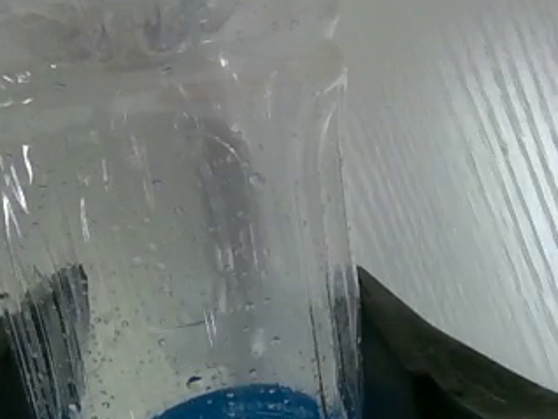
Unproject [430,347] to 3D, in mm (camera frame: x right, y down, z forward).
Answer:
(21, 19, 97)

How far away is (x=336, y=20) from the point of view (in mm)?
195

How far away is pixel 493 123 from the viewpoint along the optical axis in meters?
0.201

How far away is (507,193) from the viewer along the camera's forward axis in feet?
0.672

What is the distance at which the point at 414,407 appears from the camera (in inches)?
3.42

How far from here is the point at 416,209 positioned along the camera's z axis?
8.13 inches

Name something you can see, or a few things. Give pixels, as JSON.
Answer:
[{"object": "clear bottle", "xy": [174, 291]}]

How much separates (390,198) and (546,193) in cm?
4.5

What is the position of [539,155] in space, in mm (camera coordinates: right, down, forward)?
(74, -16, 202)

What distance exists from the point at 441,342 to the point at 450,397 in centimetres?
2.1

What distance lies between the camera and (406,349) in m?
0.097

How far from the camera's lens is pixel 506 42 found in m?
0.196

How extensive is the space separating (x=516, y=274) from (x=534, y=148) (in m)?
0.038

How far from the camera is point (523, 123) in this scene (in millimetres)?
201
